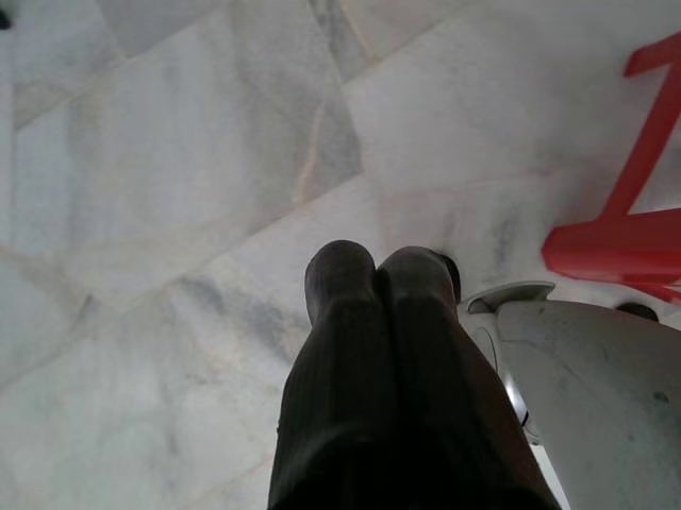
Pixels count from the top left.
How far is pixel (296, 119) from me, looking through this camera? about 61.9 cm
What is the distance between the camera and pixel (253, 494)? about 66.2 cm
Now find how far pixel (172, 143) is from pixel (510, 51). about 50.6 cm
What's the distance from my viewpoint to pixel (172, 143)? about 64.0 cm
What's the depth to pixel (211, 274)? about 64.1 cm
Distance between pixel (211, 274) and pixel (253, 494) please about 35.1 cm
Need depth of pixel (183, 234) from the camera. about 64.3 cm
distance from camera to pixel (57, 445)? about 68.8 cm
